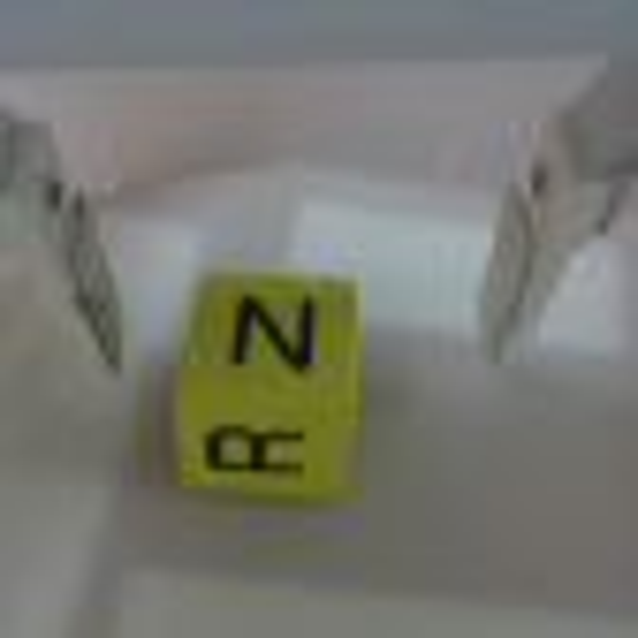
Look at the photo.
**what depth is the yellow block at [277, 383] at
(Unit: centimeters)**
roughly 15.2 cm

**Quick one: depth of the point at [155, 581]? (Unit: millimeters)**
roughly 158 mm

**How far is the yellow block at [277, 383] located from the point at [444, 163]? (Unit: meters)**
roughly 0.129 m

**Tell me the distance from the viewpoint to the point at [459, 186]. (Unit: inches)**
roughly 10.1 in

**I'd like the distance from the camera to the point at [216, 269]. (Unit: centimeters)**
roughly 22.1 cm

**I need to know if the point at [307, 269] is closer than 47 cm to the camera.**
yes

